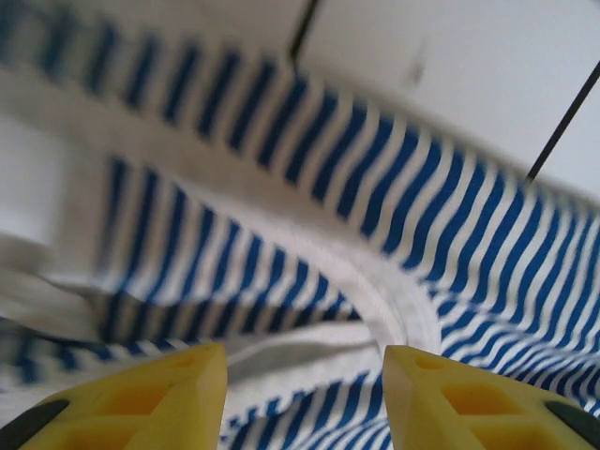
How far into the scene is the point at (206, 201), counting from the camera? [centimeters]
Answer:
12.0
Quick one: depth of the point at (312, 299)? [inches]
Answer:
5.6
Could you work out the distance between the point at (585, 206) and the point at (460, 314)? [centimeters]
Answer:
6.7
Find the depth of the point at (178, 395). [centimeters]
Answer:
6.6
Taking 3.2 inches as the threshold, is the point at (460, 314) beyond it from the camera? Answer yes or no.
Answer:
yes
